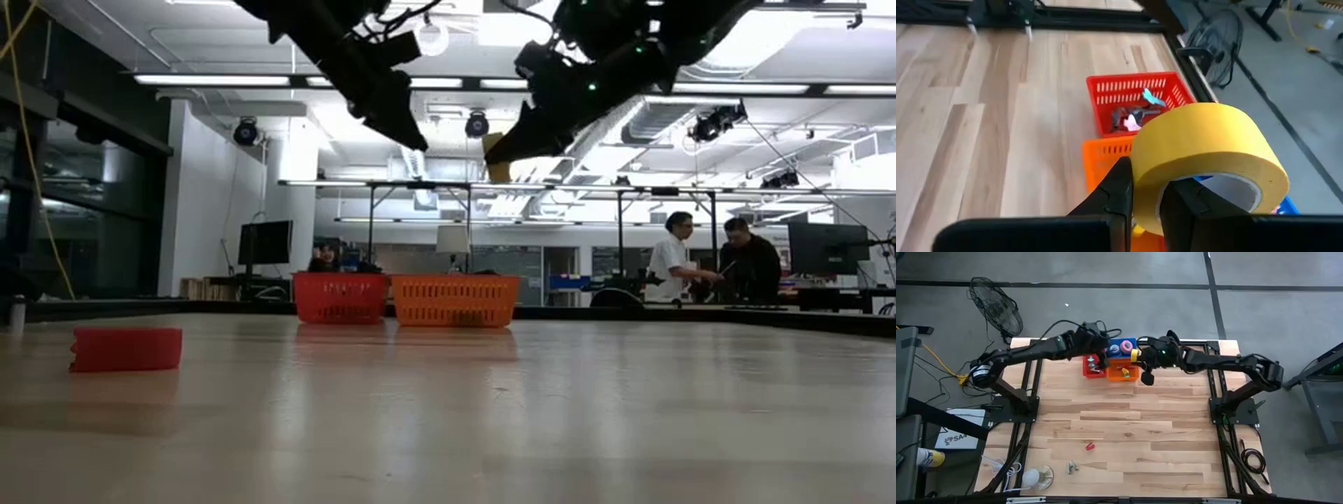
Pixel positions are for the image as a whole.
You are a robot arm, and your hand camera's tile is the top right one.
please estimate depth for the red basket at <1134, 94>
The camera sees the red basket at <1134, 94> at a depth of 38.8 cm.

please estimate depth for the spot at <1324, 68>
The camera sees the spot at <1324, 68> at a depth of 232.2 cm.

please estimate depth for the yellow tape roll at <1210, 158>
The camera sees the yellow tape roll at <1210, 158> at a depth of 7.2 cm.

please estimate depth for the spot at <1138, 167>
The camera sees the spot at <1138, 167> at a depth of 8.3 cm.

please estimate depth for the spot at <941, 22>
The camera sees the spot at <941, 22> at a depth of 46.6 cm.

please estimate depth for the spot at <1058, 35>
The camera sees the spot at <1058, 35> at a depth of 50.6 cm.

